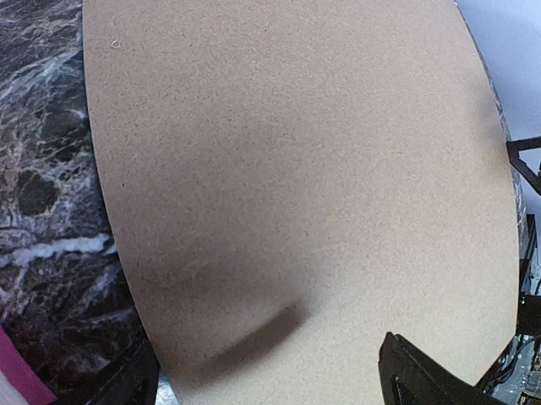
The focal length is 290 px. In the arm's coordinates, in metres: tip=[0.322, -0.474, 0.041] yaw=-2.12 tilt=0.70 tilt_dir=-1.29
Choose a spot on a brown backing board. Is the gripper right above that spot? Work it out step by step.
Brown backing board: at (305, 176)
Where the gripper would land: (245, 339)
Error right in the picture ≈ 0.030 m
Error up in the picture ≈ 0.068 m
Picture right, in the arm's axes = (cos(yaw), sin(yaw)) = (cos(-2.12), sin(-2.12)) = (-0.522, -0.853)
Picture up, in the arm's axes = (-sin(yaw), cos(yaw)) = (0.853, -0.522)
Move = error right · picture right + error up · picture up = 0.030 · (-0.522, -0.853) + 0.068 · (0.853, -0.522) = (0.042, -0.061) m
Target = tip + move = (0.322, -0.474) + (0.042, -0.061) = (0.364, -0.535) m
Distance to move = √(0.042² + (-0.061)²) = 0.074 m
Lined up (within 0.02 m)? 0.074 ≥ 0.02, so no
